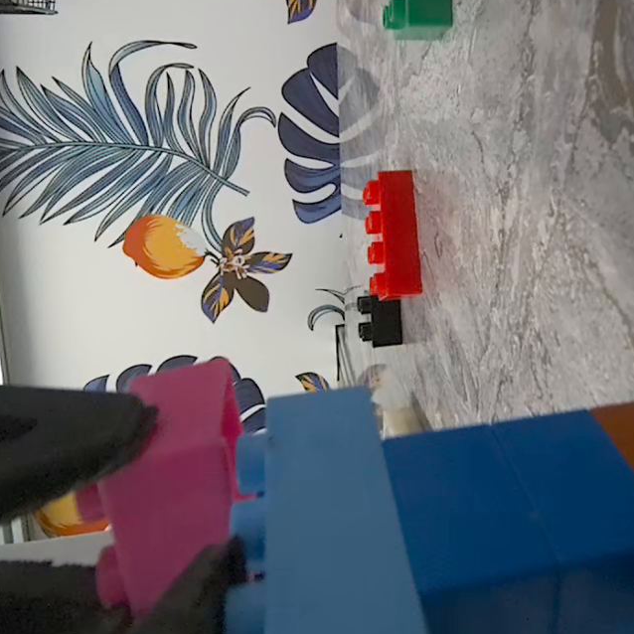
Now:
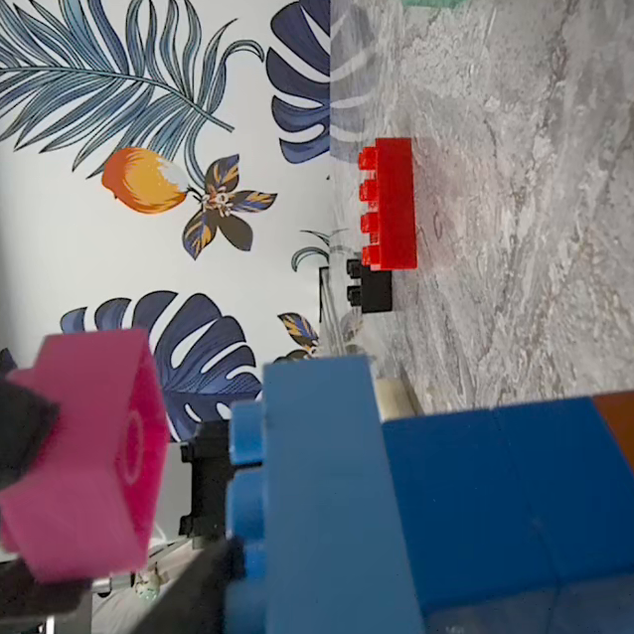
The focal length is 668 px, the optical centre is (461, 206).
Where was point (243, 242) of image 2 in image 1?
[260, 303]
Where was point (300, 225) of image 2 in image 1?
[315, 283]
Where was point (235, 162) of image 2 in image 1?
[250, 225]
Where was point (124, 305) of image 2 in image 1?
[145, 371]
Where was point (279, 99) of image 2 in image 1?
[292, 162]
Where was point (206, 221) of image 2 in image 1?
[223, 284]
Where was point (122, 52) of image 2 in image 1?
[142, 124]
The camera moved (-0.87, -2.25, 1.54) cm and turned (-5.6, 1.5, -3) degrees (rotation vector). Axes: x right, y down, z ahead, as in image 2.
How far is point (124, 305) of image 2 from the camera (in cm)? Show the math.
Same point in image 1: (145, 371)
Lens distortion: small, but non-square pixels can throw off triangulation
Estimated depth ≈ 77.9 cm
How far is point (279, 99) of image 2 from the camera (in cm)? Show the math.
Same point in image 1: (292, 162)
Lens distortion: small, but non-square pixels can throw off triangulation
Estimated depth ≈ 75.5 cm
